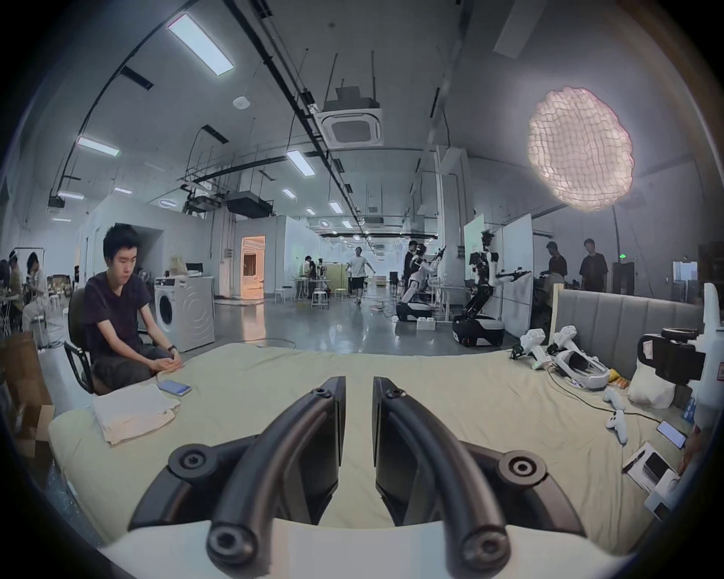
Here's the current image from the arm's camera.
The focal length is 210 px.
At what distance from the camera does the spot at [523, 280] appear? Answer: 242.0 centimeters
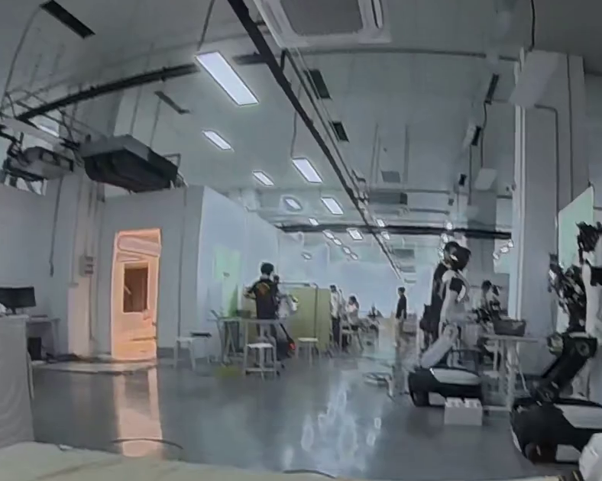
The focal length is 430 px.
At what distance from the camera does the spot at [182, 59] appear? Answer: 548.5 centimeters
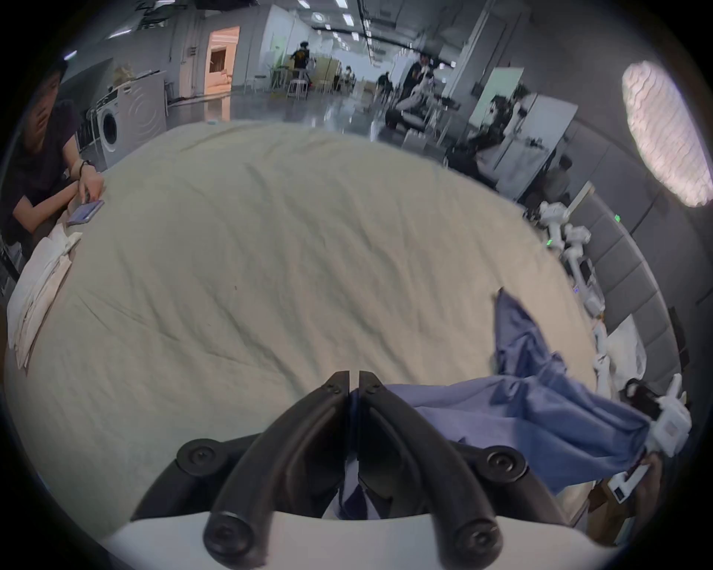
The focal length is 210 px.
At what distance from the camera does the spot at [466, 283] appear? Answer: 29.8 centimeters
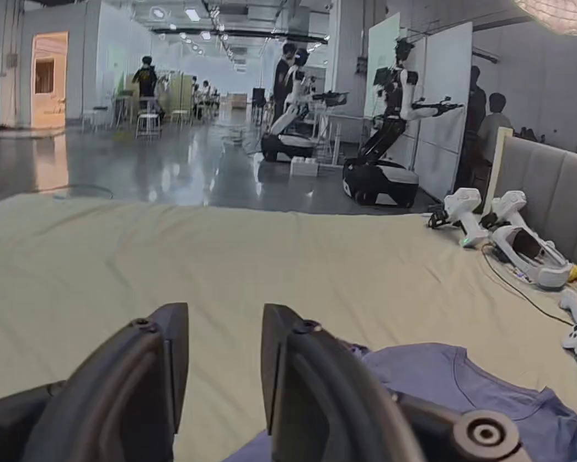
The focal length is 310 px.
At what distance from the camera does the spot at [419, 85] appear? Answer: 322.6 centimeters
